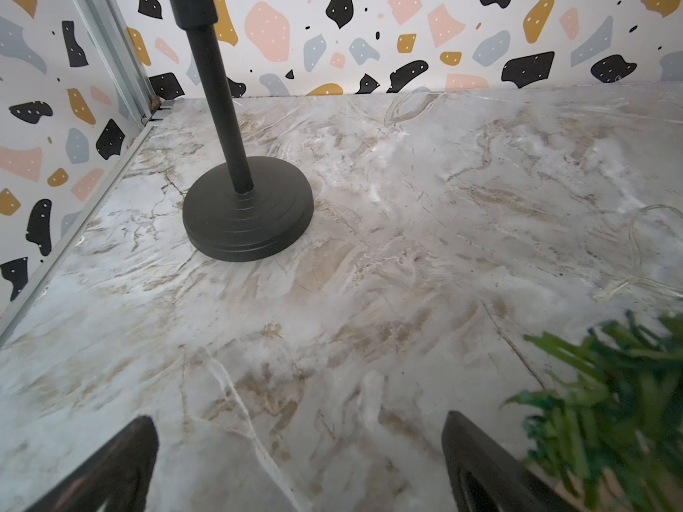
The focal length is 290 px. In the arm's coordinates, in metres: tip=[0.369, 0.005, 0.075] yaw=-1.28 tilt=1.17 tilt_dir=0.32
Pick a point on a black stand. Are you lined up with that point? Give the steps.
Black stand: at (246, 216)
Going straight down, the gripper lands at: (310, 461)
Gap right in the image: about -0.046 m
Gap up in the image: about 0.151 m
Image right, in the arm's axes = (cos(yaw), sin(yaw)) = (cos(-1.28), sin(-1.28)) = (0.287, -0.958)
Image up, in the arm's axes = (-sin(yaw), cos(yaw)) = (0.958, 0.287)
Move = gap right * image right + gap up * image up = -0.046 * (0.287, -0.958) + 0.151 * (0.958, 0.287) = (0.131, 0.087) m
Goal = tip + move = (0.369, 0.005) + (0.131, 0.087) = (0.500, 0.092) m
Distance to move = sqrt(0.131^2 + 0.087^2) = 0.157 m
Lined up (within 0.02 m)? 0.157 >= 0.02, so no
